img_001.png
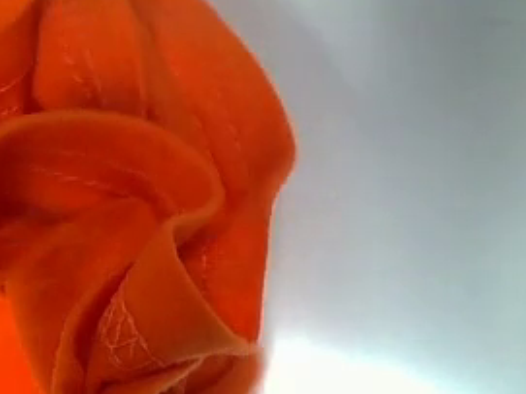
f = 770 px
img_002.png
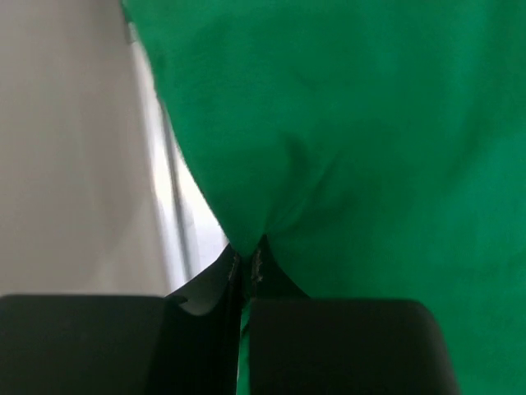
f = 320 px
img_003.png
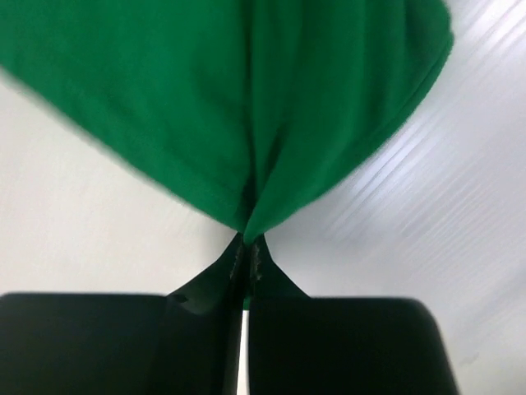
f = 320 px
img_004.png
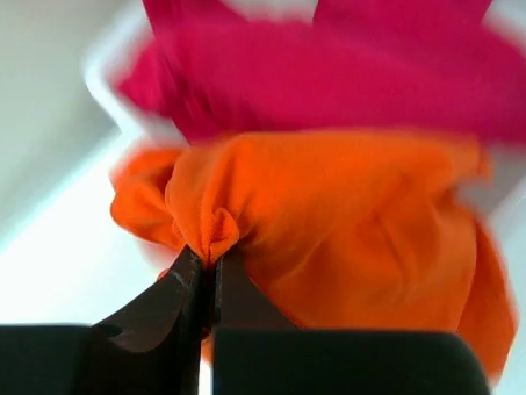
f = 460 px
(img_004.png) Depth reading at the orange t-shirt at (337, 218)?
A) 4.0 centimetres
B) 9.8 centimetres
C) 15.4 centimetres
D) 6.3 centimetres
C) 15.4 centimetres
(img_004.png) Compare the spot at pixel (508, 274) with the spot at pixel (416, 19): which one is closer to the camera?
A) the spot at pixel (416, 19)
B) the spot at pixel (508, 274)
A) the spot at pixel (416, 19)
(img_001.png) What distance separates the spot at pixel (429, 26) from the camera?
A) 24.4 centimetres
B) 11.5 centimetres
A) 24.4 centimetres
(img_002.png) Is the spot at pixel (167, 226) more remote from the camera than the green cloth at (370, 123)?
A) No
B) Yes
B) Yes
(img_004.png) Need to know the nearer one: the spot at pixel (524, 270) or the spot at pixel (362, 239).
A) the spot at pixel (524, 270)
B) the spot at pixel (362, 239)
B) the spot at pixel (362, 239)
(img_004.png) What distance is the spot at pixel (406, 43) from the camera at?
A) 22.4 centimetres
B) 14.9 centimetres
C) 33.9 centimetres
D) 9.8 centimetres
C) 33.9 centimetres
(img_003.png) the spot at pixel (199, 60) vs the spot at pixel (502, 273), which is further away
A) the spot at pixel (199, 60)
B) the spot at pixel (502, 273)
B) the spot at pixel (502, 273)
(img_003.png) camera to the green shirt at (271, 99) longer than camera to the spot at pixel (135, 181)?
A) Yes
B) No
B) No
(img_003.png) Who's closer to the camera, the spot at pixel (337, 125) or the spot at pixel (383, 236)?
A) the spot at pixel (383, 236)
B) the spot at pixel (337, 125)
B) the spot at pixel (337, 125)
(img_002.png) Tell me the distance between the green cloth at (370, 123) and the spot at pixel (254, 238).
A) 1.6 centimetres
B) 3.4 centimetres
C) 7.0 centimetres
C) 7.0 centimetres
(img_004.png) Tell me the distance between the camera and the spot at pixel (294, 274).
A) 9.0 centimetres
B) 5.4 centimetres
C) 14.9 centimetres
C) 14.9 centimetres
